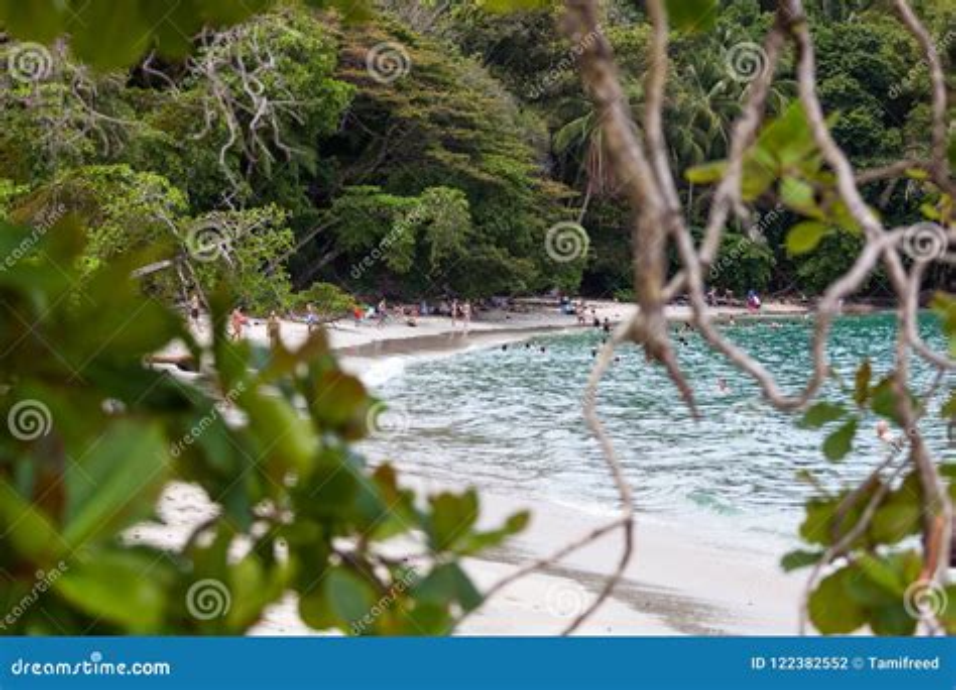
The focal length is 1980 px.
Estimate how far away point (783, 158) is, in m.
1.66
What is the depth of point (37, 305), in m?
1.70
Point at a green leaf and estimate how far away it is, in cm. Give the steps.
Pixel: (115, 481)
Opposite edges: (69, 541), (158, 424)
Apparent size = sqrt((158 - 69)**2 + (541 - 424)**2) = 147 px
Real size ~ 12.0 cm
Distance = focal length * real size / apparent size = 1980 * 12.0 / 147 = 161.6 cm
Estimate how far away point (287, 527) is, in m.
1.69
